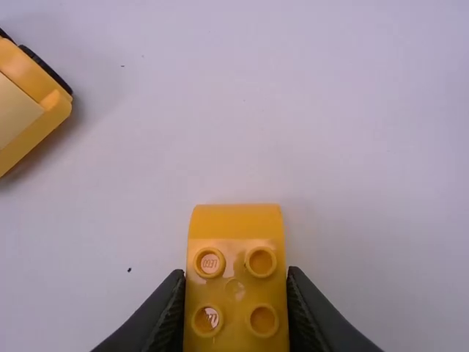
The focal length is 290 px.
- What distance separates the block at 235,293 from the camera? [inches] Digits only.
= 3.4
